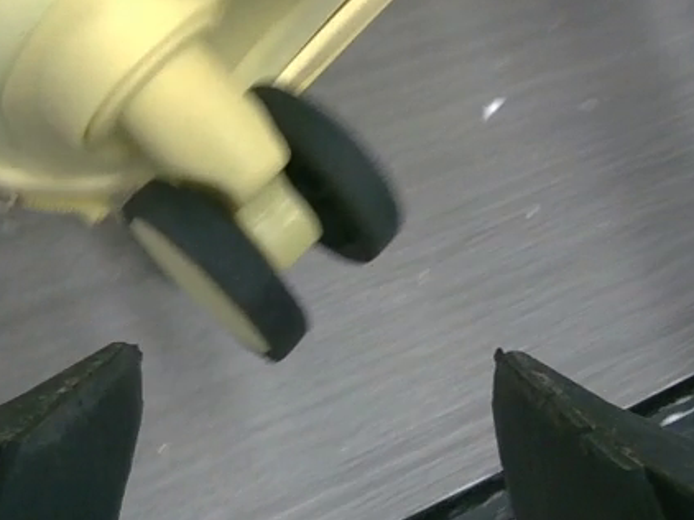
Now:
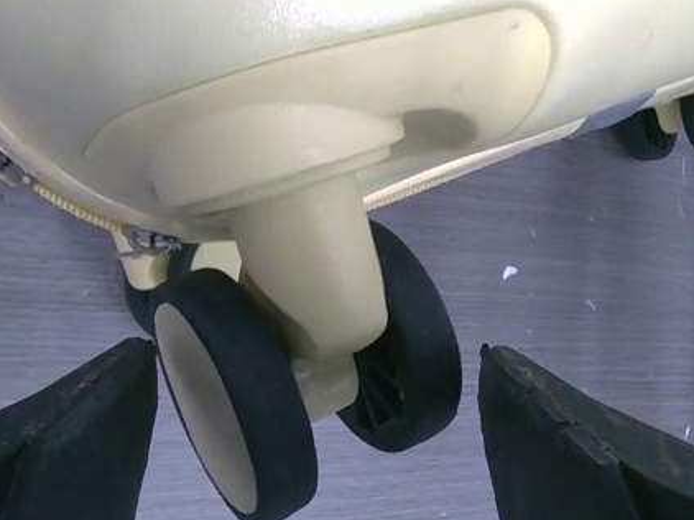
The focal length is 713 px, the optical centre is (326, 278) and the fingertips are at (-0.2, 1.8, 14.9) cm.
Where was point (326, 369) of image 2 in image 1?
[260, 207]
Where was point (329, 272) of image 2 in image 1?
[206, 129]
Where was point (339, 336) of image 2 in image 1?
[246, 174]
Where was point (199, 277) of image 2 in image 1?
[144, 192]
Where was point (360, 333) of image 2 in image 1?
[261, 166]
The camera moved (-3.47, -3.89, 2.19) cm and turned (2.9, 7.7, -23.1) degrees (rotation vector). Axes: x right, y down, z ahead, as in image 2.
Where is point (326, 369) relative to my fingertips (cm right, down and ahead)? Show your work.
Same point in image 1: (260, 207)
Lens distortion: small
With the camera's turn undone = (260, 207) rotated by (-2.9, -7.7, 23.1) degrees = (191, 202)
Disparity in y = 202 − 369 = -167 px
Pixels from centre = 202 − 278 = -76 px
Depth = (focal length × move down − pixels from centre × move ahead) / disparity = (713 × (-3.89) − (-76) × 2.19) / (-167) = (-2773.57 − (-166.44)) / (-167) = -2607.13 / (-167) = 15.6 cm
Right of the camera = (x − centre x) × depth / focal length = (326 − 326) × 15.6 / 713 = 0.0 cm
Down from the camera = (y − centre y) × depth / focal length = (369 − 278) × 15.6 / 713 = 2.0 cm
Offset = (right, down, depth) − fingertips = (0.0, 2.0, 15.6) − (-0.2, 1.8, 14.9) = (0.2, 0.2, 0.7) cm
Is that point where the fingertips would close? yes
